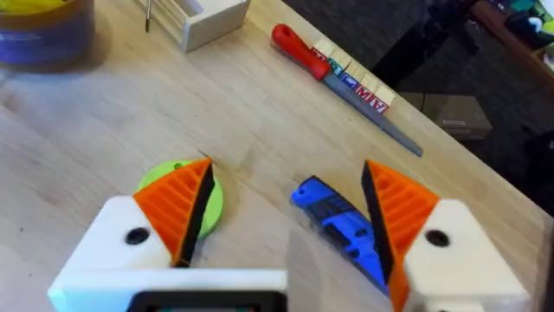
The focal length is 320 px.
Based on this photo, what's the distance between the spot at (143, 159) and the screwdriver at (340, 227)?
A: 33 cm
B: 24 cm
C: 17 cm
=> B
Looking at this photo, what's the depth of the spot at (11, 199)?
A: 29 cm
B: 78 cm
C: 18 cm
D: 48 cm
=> A
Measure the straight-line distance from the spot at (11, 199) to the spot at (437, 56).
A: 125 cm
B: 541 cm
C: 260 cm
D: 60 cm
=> C
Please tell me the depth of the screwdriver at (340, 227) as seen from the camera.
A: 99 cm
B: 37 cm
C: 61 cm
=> B
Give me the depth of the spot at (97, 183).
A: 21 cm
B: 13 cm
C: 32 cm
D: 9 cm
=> C
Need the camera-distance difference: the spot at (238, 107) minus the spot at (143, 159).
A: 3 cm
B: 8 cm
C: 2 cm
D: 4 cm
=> B
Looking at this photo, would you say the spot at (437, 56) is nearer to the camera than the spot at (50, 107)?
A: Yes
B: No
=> B
